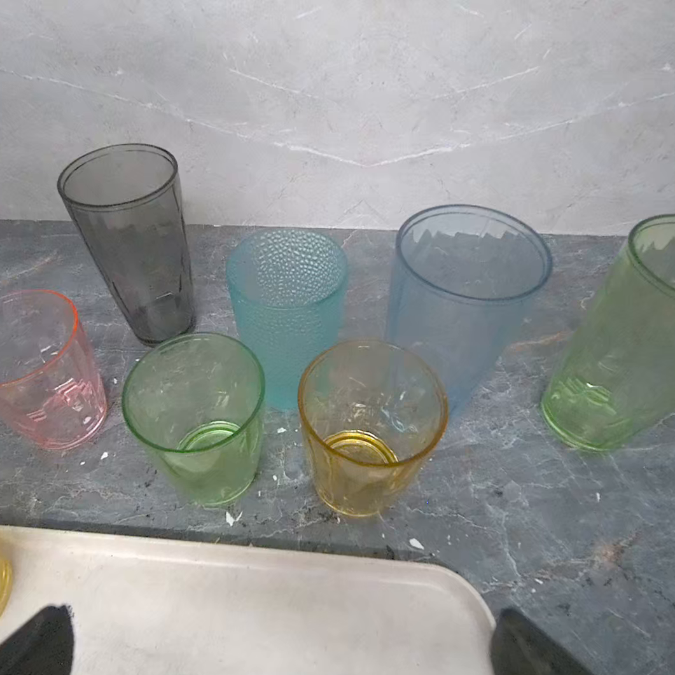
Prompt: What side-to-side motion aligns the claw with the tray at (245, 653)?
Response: left 24 millimeters

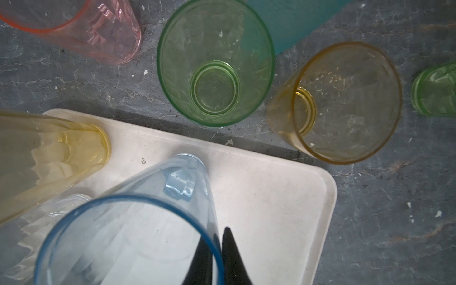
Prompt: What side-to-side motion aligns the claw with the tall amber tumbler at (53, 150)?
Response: left 129 millimeters

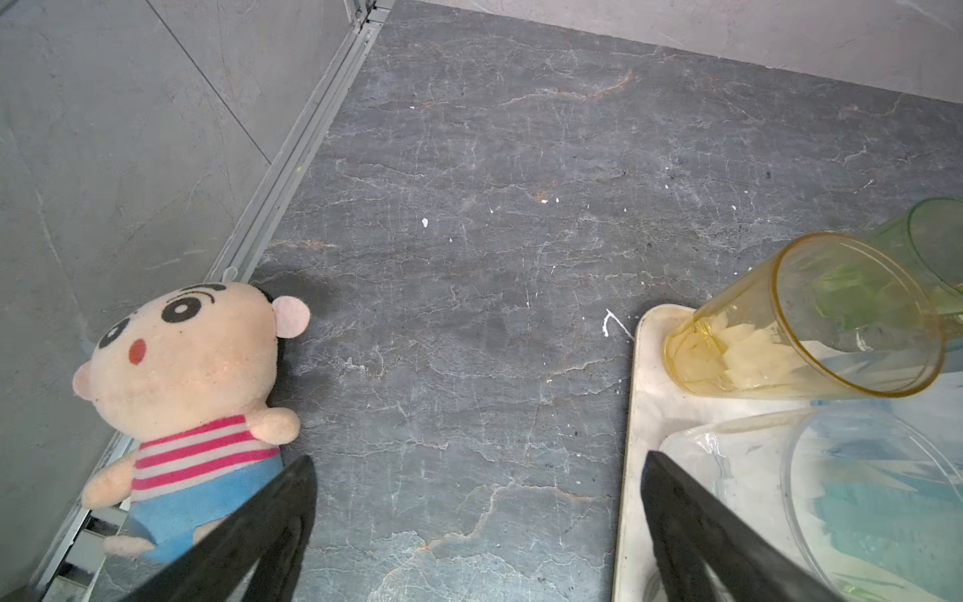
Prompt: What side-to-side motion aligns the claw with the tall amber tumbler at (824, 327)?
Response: right 222 millimeters

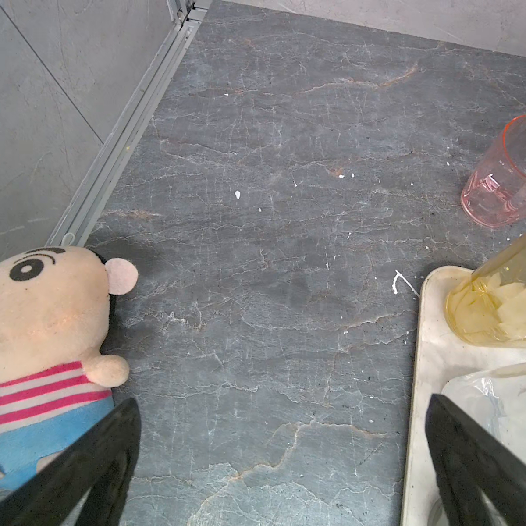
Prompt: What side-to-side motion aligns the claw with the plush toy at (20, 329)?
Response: left 191 millimeters

